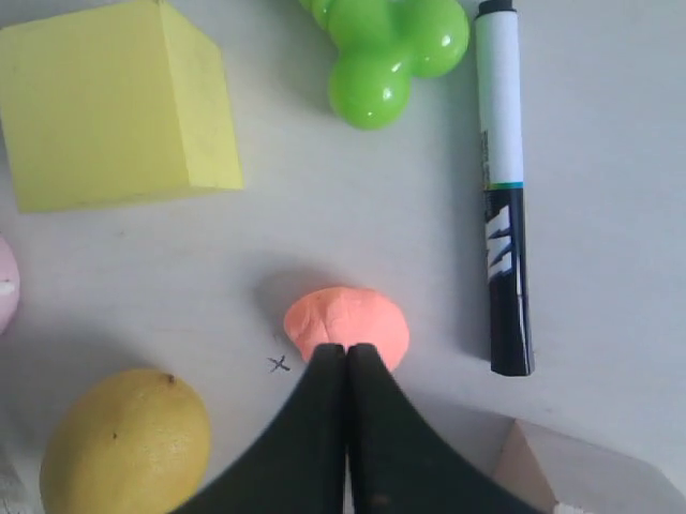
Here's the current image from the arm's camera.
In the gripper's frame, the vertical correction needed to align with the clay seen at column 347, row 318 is 28 millimeters down.
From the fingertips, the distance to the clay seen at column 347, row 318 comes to 85 millimeters.
